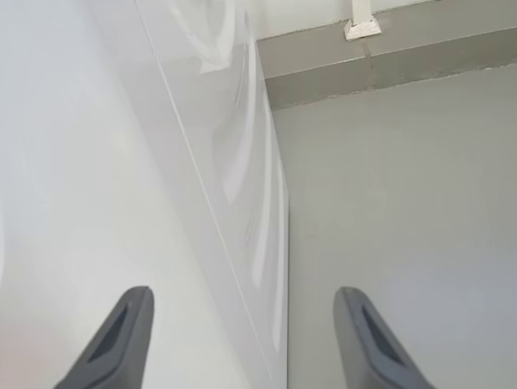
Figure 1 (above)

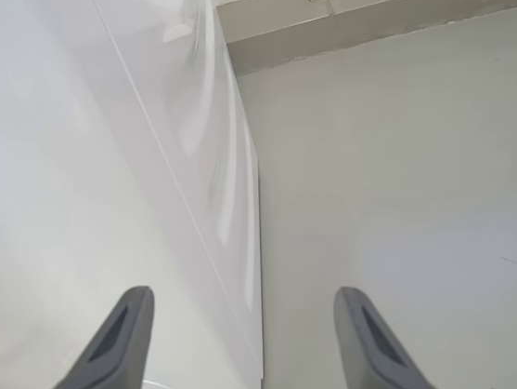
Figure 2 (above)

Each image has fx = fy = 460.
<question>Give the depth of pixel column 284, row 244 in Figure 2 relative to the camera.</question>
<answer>554 mm</answer>
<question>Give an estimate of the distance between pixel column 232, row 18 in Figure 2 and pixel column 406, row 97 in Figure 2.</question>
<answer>376 mm</answer>
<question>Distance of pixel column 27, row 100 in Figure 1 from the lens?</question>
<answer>171 mm</answer>
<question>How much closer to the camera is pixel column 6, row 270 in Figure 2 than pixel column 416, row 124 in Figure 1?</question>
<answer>512 mm</answer>
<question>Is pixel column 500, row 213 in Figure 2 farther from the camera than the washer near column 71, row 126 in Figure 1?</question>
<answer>yes</answer>
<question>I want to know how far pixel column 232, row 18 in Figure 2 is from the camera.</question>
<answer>883 mm</answer>
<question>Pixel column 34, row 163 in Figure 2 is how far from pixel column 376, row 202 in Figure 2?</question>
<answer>445 mm</answer>
